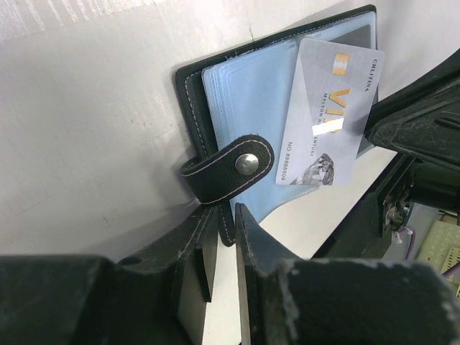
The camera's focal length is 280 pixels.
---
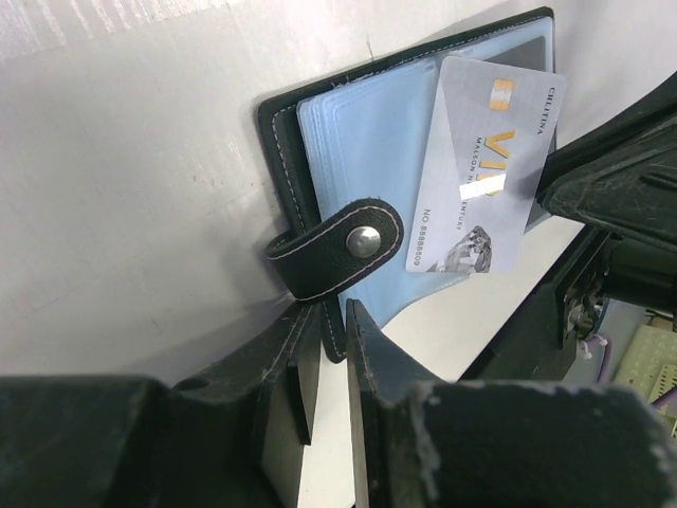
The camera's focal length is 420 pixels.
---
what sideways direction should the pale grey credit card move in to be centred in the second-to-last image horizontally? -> Left
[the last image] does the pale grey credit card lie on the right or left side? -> Right
